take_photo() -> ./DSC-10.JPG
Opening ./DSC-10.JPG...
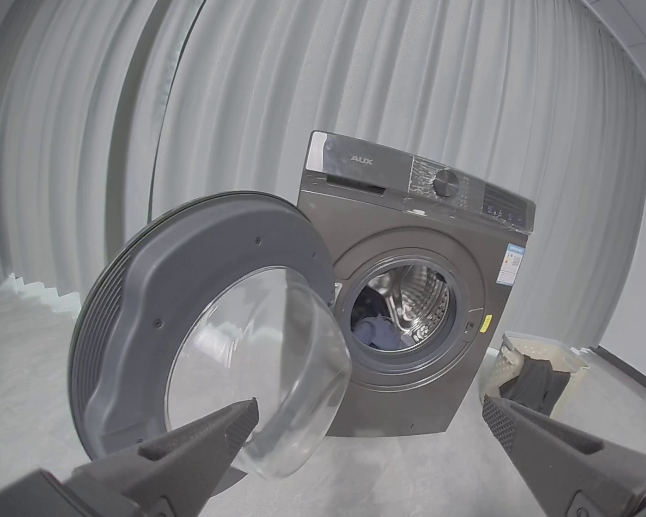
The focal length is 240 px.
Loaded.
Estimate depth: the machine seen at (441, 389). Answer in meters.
0.607
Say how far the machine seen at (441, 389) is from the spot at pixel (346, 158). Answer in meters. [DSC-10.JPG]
0.694
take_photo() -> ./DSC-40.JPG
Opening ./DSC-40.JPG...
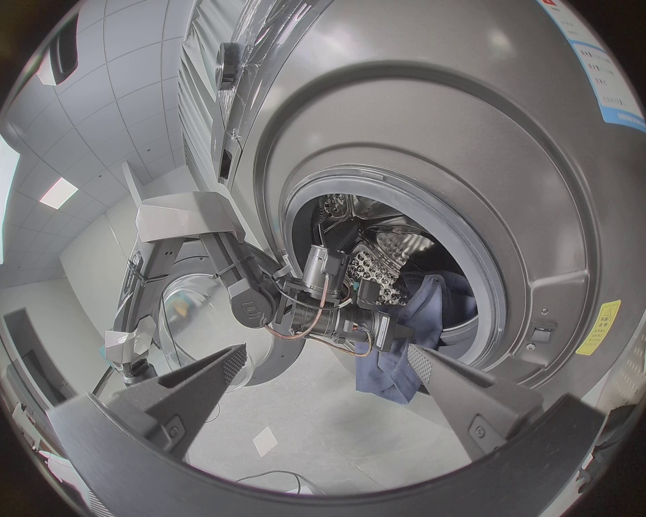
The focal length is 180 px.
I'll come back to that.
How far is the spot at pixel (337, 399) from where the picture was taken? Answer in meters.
0.515
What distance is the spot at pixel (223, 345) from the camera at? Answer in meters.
0.384
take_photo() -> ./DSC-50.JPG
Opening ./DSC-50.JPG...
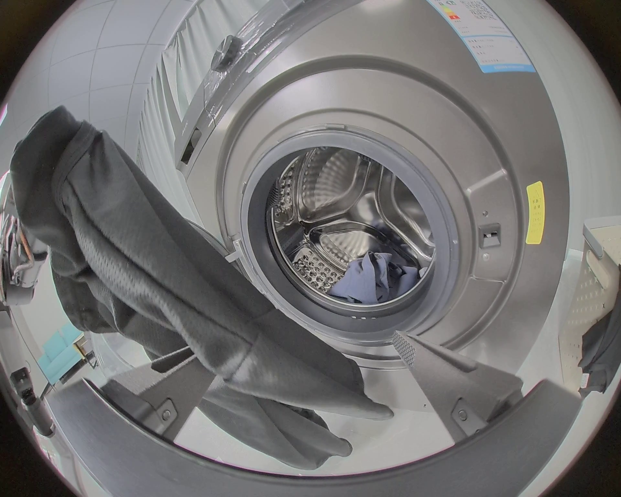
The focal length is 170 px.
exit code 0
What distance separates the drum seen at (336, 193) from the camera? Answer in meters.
0.480
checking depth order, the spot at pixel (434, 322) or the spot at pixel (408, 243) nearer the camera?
spot at pixel (434, 322)
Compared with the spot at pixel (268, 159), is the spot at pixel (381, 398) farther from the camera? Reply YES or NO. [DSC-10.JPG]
NO
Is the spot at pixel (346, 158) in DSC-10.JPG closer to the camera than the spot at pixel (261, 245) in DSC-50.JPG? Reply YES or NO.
NO
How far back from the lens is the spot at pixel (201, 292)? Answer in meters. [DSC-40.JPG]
0.336
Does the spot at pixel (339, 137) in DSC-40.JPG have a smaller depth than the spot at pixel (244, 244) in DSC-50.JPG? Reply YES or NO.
YES
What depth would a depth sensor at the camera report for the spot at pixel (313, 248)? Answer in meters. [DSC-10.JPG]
0.373
